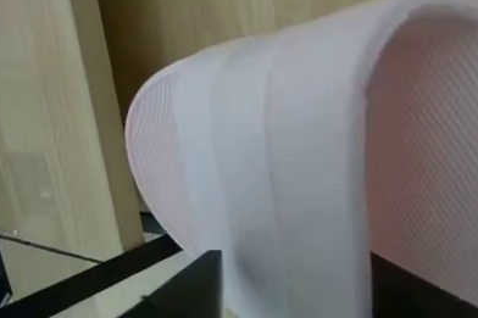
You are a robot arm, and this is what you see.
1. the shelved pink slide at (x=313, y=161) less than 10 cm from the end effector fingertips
Yes
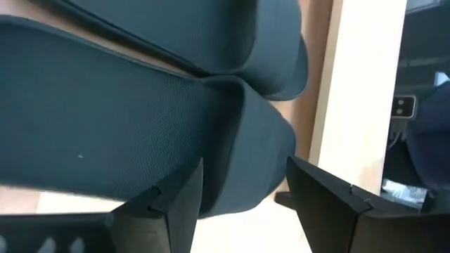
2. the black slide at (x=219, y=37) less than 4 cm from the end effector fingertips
No
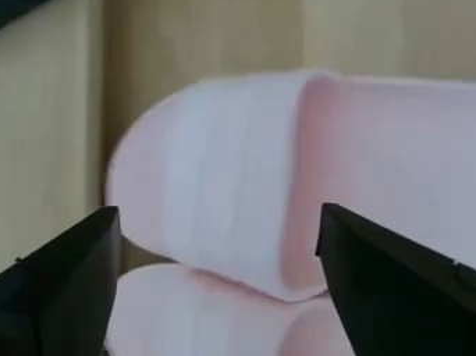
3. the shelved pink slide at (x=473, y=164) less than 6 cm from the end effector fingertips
No
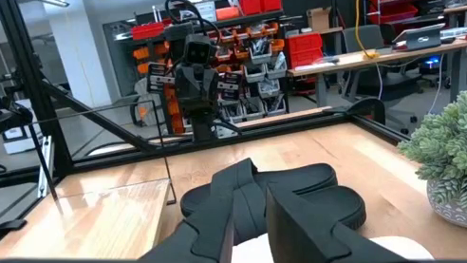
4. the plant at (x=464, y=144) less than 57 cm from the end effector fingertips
Yes
